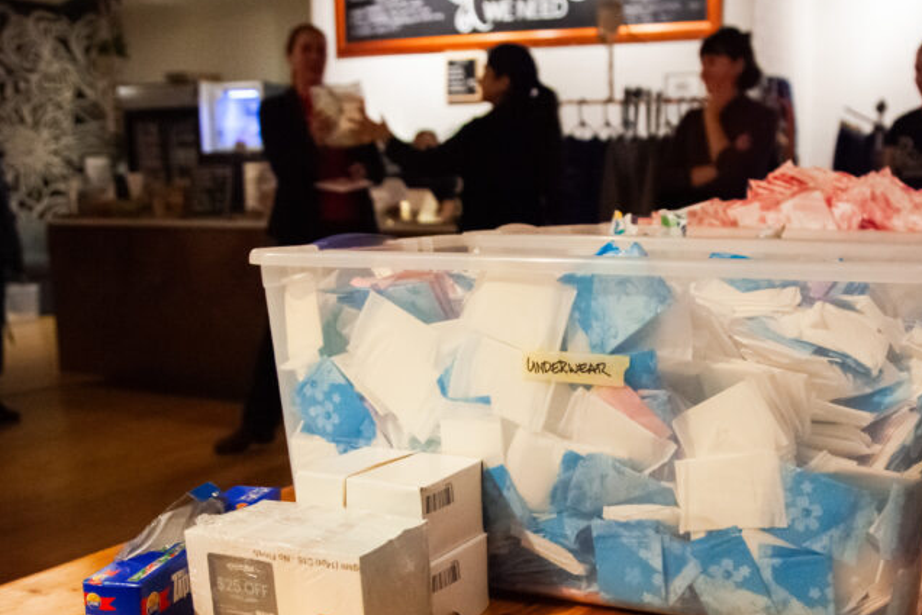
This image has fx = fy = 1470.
(1) Please report the distance between the lens and the blue box of zipper seal bags near (150,598). Use centimetres. Format: JSON
Solution: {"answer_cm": 108.6}
